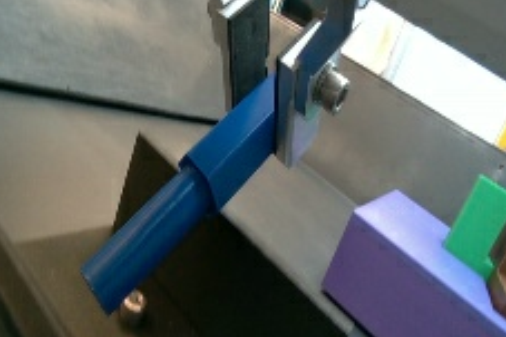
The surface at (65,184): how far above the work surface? 0.0 centimetres
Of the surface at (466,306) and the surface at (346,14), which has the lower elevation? the surface at (466,306)
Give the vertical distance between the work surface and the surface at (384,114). 10.9 centimetres
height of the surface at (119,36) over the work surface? 4.5 centimetres
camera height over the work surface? 10.2 centimetres
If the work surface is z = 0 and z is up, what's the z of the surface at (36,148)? 0.0 centimetres
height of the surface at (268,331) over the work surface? 2.9 centimetres
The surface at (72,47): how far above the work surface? 3.0 centimetres
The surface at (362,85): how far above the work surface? 12.4 centimetres
